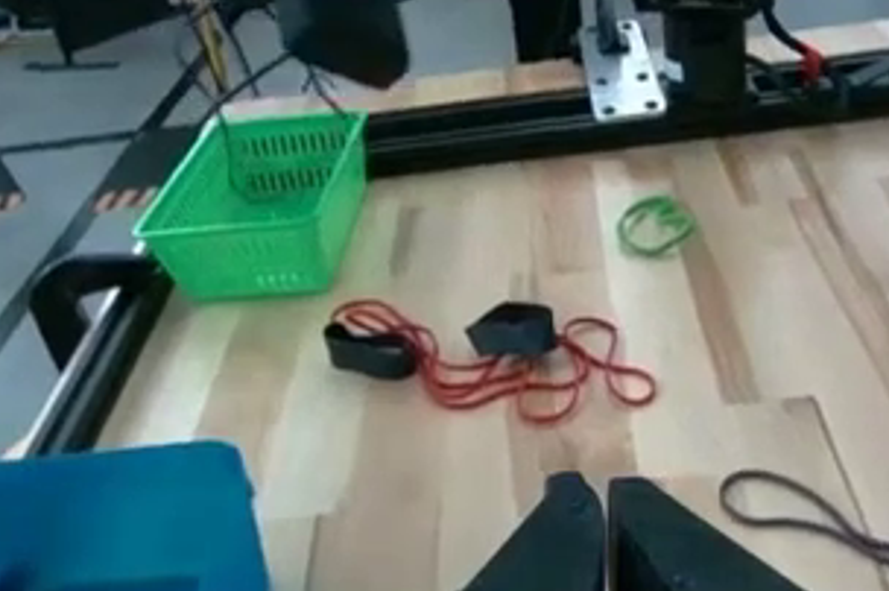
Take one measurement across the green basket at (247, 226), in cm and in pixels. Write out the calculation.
Physical span ~ 12.4 cm
Edges: (150, 206), (358, 206)
Span in pixels = 358 - 150 = 208 px
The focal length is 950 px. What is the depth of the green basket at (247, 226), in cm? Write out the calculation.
Depth = focal length * physical span / span in pixels = 950 * 12.4 / 208 = 56.6 cm
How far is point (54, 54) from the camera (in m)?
3.840
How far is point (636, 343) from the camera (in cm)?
49.2
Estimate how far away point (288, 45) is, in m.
0.398
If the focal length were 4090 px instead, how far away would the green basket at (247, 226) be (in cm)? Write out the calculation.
Depth = focal length * physical span / span in pixels = 4090 * 12.4 / 208 = 243.8 cm
